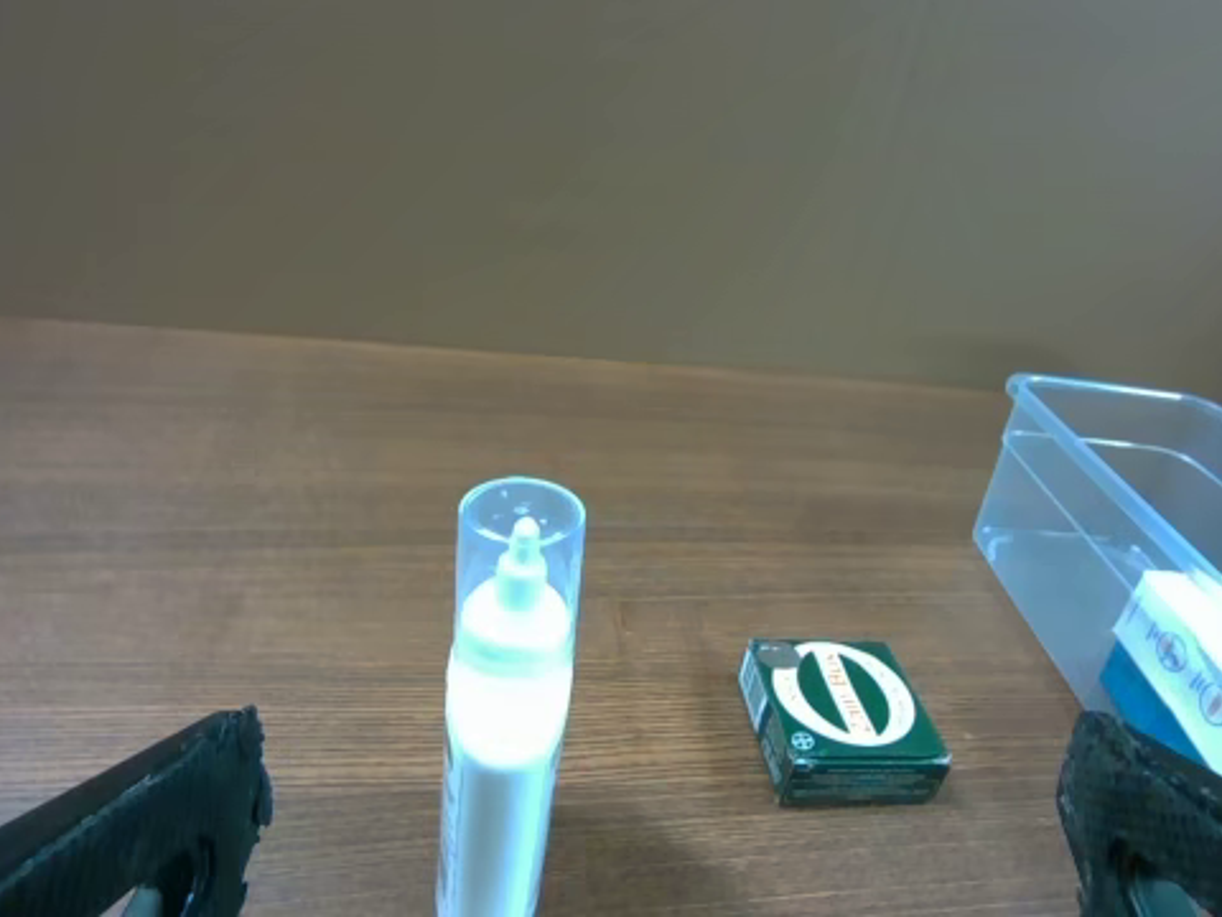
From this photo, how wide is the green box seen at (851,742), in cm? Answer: 6.8 cm or so.
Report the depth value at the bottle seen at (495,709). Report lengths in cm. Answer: 18.0 cm from the camera.
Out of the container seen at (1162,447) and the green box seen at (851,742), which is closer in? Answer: That would be the green box.
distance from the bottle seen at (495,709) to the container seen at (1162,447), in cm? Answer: About 44.3 cm, straight-line.
